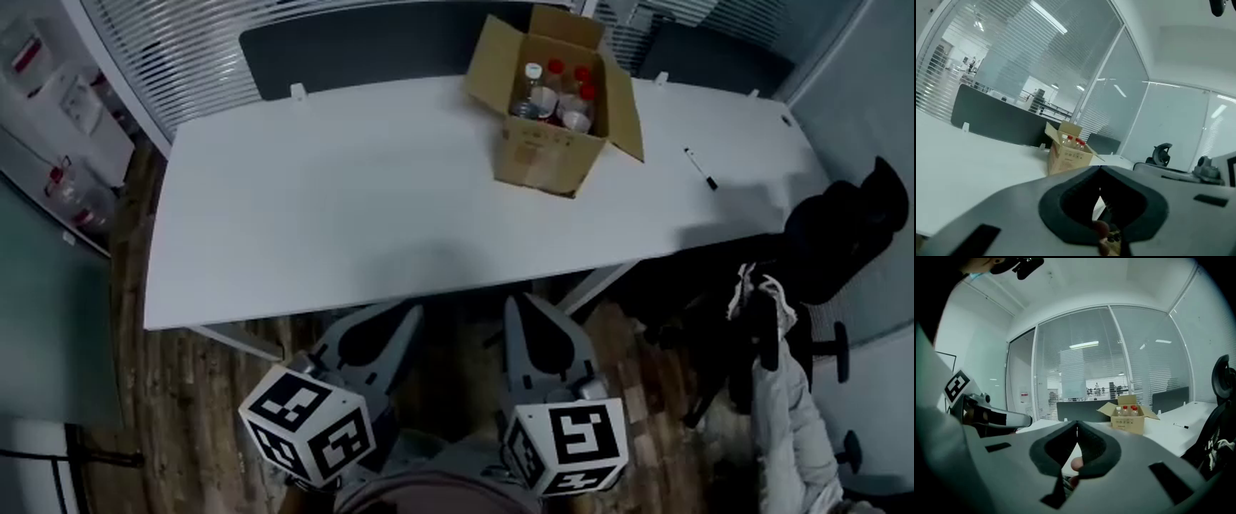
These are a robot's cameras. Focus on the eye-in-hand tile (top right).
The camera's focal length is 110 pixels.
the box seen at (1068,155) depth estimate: 54.1 centimeters
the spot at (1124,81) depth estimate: 123.0 centimeters
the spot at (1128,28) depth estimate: 87.7 centimeters
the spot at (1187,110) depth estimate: 111.1 centimeters
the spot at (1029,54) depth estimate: 60.9 centimeters
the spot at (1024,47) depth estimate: 57.0 centimeters
